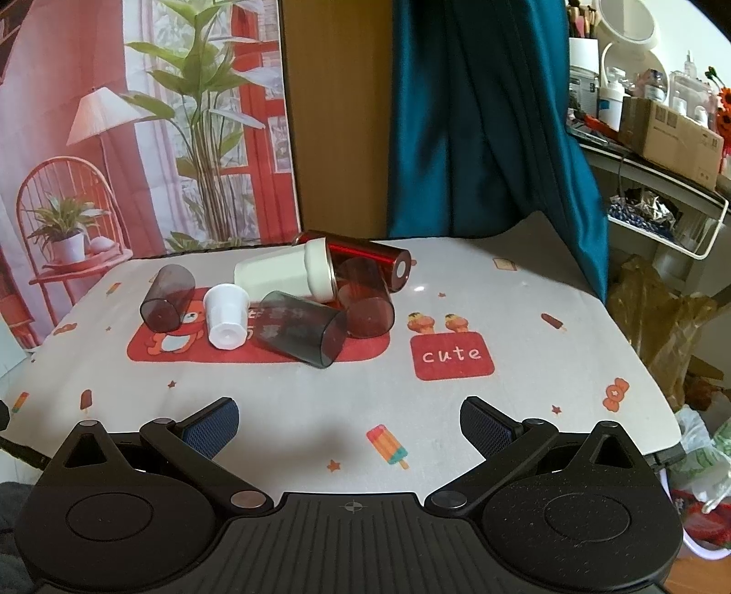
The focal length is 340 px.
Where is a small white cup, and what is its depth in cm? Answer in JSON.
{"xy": [225, 316], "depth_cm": 37.0}
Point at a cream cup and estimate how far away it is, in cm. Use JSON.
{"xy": [283, 274], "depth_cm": 42.6}
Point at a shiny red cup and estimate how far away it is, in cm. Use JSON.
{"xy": [367, 252], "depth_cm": 48.4}
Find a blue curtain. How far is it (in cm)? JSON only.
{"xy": [480, 114], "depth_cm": 40.6}
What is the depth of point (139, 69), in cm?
43.7
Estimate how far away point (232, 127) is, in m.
0.587
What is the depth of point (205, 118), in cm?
55.7
